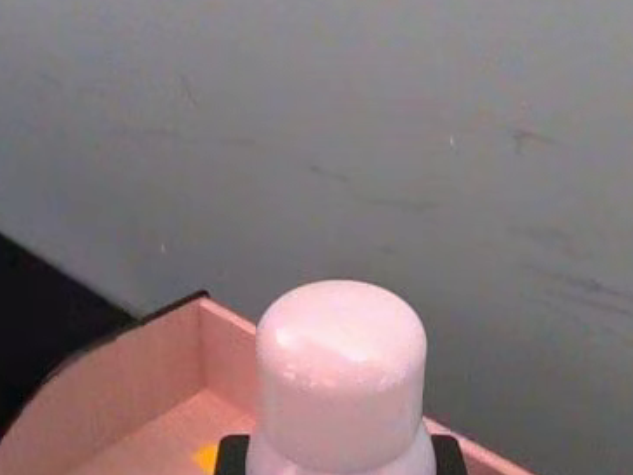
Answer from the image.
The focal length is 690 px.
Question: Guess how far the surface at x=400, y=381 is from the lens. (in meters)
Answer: 0.127m

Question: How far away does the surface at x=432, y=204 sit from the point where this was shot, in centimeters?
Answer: 33.7cm

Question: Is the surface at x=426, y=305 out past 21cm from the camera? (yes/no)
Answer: yes

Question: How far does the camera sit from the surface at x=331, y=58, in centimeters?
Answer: 34.5cm

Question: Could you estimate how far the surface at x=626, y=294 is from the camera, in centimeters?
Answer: 28.5cm

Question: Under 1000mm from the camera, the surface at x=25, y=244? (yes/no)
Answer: yes

